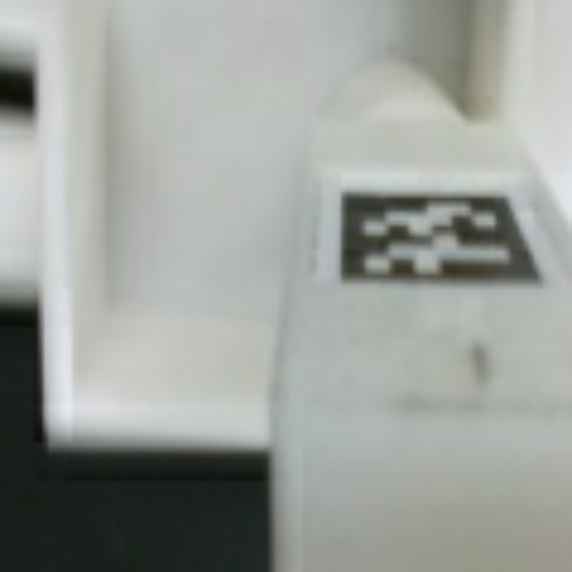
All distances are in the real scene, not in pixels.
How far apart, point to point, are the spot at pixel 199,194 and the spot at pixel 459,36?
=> approx. 0.050 m
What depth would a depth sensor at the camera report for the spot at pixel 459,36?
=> approx. 0.138 m
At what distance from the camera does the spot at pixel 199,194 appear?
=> approx. 0.143 m
